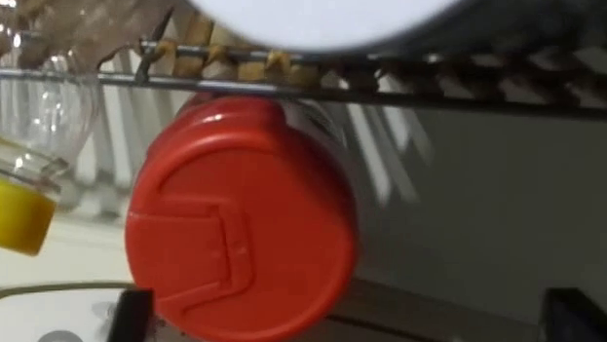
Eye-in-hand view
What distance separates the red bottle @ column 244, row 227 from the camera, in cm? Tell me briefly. From the lens, the red bottle @ column 244, row 227 is about 19 cm away.
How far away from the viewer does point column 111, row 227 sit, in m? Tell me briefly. Relative to the camera, point column 111, row 227 sits at a depth of 0.31 m.
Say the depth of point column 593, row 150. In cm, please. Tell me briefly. Looking through the camera, point column 593, row 150 is about 32 cm away.
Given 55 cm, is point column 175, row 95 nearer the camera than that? Yes
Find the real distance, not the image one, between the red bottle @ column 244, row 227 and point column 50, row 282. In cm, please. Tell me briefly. Between the red bottle @ column 244, row 227 and point column 50, row 282, the distance is 12 cm.
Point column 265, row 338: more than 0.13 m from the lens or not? Yes
